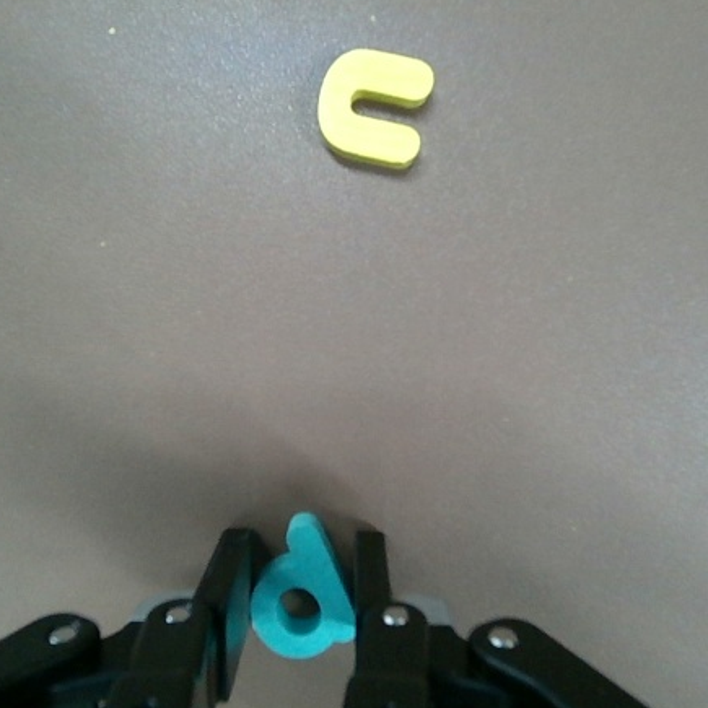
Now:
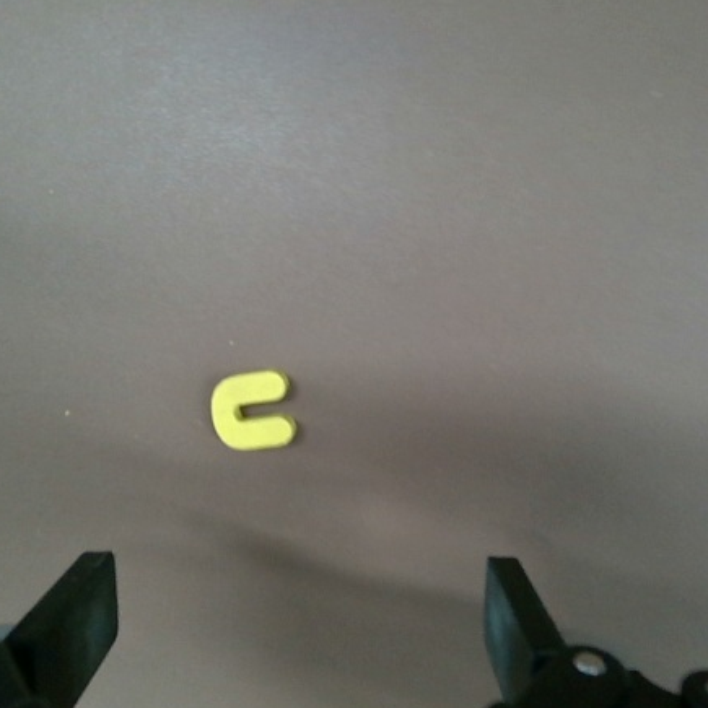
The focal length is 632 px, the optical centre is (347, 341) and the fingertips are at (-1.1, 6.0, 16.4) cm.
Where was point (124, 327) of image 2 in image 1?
out of view
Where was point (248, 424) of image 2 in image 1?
[363, 122]
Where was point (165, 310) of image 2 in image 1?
out of view
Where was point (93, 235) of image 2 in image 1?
out of view
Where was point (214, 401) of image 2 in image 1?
[331, 72]
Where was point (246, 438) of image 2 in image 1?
[354, 140]
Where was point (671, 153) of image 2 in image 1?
out of view
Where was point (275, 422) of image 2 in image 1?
[402, 129]
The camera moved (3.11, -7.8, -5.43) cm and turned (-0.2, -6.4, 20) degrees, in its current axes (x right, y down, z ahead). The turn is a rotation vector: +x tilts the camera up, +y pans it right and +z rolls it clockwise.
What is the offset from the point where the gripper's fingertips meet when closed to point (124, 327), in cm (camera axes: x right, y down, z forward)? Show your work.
Match in image 1: out of view, so can't triangulate
Depth by eye ≈ 20.3 cm
Right of the camera = (x - centre x) · depth / focal length = (124 - 347) · 20.3 / 632 = -7.2 cm
Down from the camera = (y - centre y) · depth / focal length = (327 - 341) · 20.3 / 632 = -0.4 cm
Offset = (right, down, depth) - fingertips = (-7.2, -0.4, 20.3) - (-1.1, 6.0, 16.4) = (-6.1, -6.4, 3.9) cm
Would the fingertips close on that exact spot? no
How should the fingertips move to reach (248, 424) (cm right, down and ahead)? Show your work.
Match in image 1: (363, 122)
Lens distortion: small
With the camera's turn undone = (363, 122) rotated by (0.2, 6.4, -20) degrees = (356, 115)
Parallax in y = 115 - 424 = -309 px
Pixels from centre = 115 - 341 = -226 px
Depth = (focal length · move down - pixels from centre · move ahead) / parallax = (632 · (-7.8) - (-226) · (-5.43)) / (-309) = (-4929.6 - 1227.18) / (-309) = -6156.78 / (-309) = 19.9 cm
Right of the camera = (x - centre x) · depth / focal length = (248 - 347) · 19.9 / 632 = -3.1 cm
Down from the camera = (y - centre y) · depth / focal length = (424 - 341) · 19.9 / 632 = 2.6 cm
Offset = (right, down, depth) - fingertips = (-3.1, 2.6, 19.9) - (-1.1, 6.0, 16.4) = (-2.0, -3.4, 3.5) cm
Would the fingertips close on that exact spot? no
